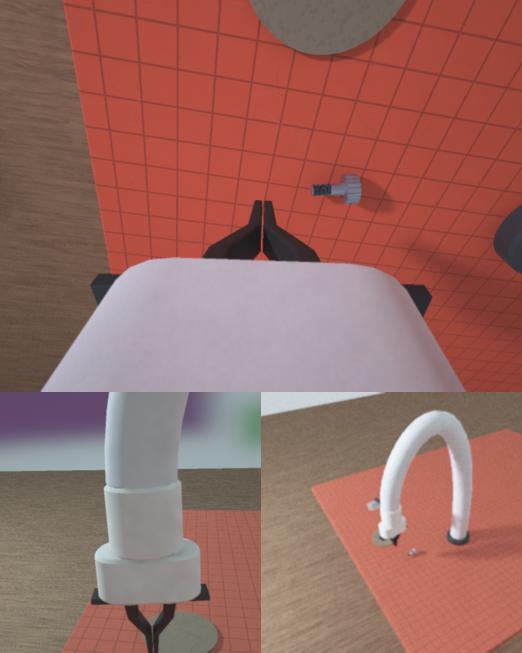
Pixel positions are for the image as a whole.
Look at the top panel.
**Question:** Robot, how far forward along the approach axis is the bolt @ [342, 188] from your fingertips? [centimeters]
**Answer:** 6.5 centimeters

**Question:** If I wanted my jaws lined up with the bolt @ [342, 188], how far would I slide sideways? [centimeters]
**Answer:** 6.1 centimeters to the right

